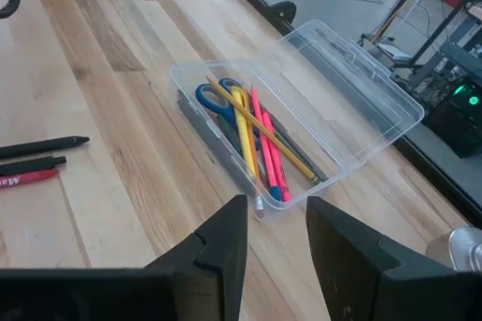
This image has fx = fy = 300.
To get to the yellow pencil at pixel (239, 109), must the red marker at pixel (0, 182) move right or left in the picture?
Right.
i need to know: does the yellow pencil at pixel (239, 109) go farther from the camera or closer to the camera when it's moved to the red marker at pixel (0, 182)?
Closer.
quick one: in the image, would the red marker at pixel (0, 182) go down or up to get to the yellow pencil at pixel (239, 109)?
Up.
